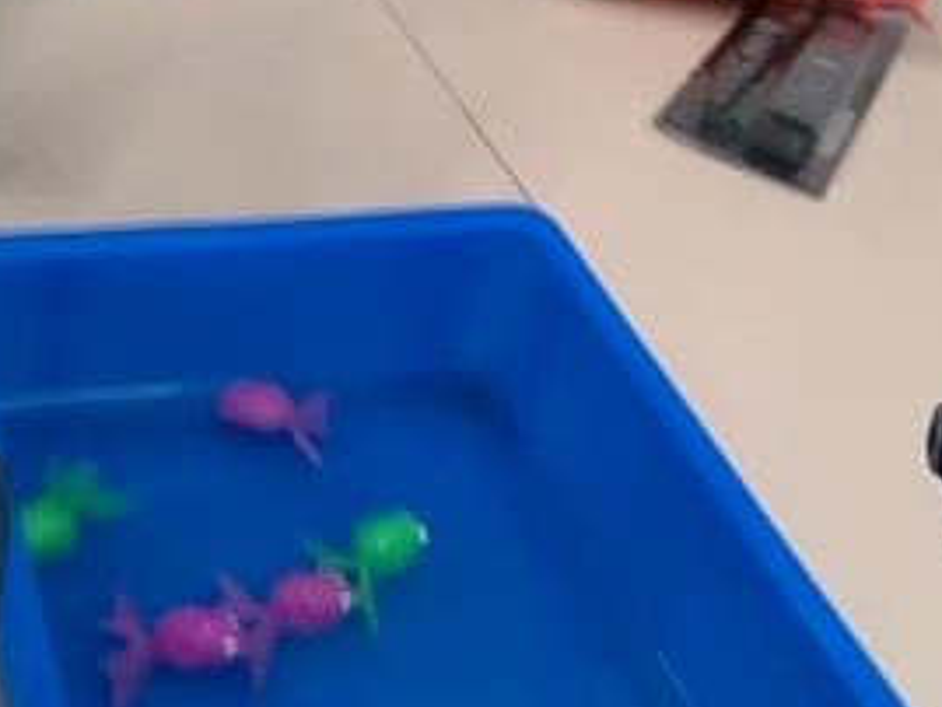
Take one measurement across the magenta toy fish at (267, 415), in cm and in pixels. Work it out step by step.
Actual size ≈ 3.4 cm
Edges: (217, 403), (326, 430)
Apparent size = √((326 - 217)² + (430 - 403)²) = 112 px
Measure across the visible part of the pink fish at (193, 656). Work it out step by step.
Actual size ≈ 3.8 cm
Edges: (113, 656), (267, 656)
Apparent size = 267 - 113 = 154 px
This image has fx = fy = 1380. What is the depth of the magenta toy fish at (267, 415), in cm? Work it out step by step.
Depth = focal length × actual size / apparent size = 1380 × 3.4 / 112 = 41.9 cm
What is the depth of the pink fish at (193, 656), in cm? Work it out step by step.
Depth = focal length × actual size / apparent size = 1380 × 3.8 / 154 = 34.1 cm
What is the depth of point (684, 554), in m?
0.36
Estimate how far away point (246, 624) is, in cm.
35.1
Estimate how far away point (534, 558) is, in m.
0.39
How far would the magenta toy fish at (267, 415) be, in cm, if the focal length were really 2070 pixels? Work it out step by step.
Depth = focal length × actual size / apparent size = 2070 × 3.4 / 112 = 62.8 cm
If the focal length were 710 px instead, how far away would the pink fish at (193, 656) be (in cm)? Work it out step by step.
Depth = focal length × actual size / apparent size = 710 × 3.8 / 154 = 17.5 cm
